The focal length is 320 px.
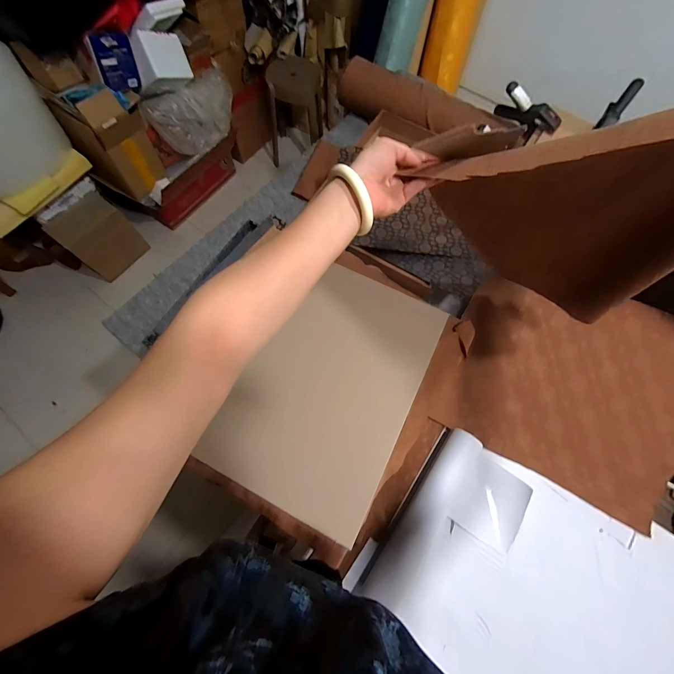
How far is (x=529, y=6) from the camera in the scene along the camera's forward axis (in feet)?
5.350

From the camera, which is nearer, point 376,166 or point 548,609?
point 376,166

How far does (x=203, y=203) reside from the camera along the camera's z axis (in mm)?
1893

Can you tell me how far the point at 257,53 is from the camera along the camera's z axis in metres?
1.618

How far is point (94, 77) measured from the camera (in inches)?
48.22

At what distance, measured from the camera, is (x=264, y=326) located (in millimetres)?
319

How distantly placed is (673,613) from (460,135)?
94.1 cm

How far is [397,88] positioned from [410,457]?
40.30 inches

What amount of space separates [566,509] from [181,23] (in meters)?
2.121

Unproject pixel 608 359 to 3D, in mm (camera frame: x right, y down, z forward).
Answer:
(600, 49, 701)

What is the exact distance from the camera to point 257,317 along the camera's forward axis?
0.312m

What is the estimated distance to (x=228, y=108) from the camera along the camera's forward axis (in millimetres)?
1592

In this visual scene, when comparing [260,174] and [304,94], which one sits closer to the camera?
[304,94]

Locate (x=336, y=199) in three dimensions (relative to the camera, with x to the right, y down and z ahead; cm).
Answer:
(-0.1, -14.9, 34.6)

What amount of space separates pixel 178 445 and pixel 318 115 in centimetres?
219.2

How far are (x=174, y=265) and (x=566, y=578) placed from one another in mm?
1127

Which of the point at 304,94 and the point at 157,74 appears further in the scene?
the point at 304,94

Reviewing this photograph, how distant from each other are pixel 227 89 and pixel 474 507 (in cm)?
196.9

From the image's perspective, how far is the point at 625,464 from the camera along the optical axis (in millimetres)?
680

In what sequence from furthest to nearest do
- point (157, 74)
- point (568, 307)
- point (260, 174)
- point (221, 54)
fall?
point (260, 174) → point (221, 54) → point (157, 74) → point (568, 307)

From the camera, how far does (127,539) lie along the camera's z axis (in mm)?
182

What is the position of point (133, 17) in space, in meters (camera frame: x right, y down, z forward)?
(-0.758, -1.195, 1.185)

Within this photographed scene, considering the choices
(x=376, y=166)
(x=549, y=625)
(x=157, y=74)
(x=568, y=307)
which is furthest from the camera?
(x=157, y=74)
